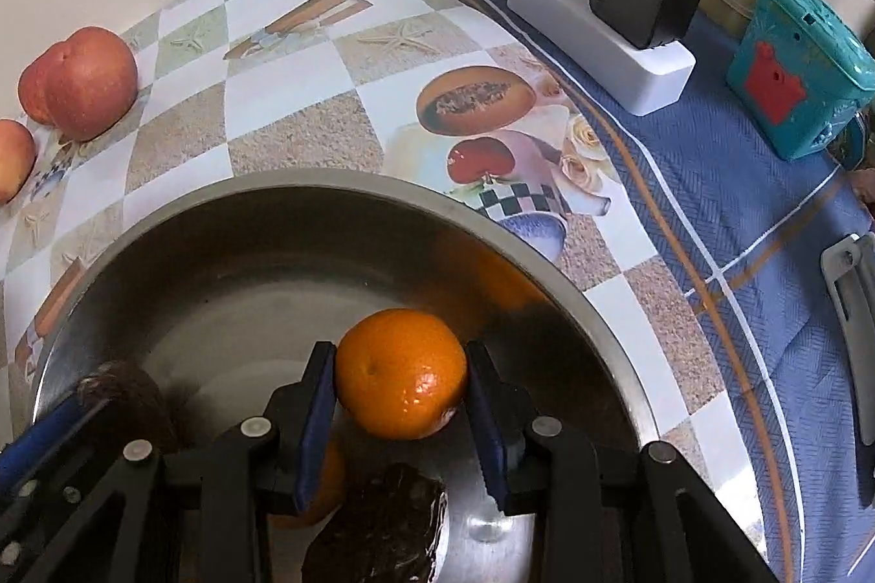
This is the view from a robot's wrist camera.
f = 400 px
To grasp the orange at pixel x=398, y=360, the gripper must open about 4 cm.
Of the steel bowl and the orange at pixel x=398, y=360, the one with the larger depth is the steel bowl.
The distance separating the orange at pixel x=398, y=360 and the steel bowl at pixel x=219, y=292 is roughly 8 cm.
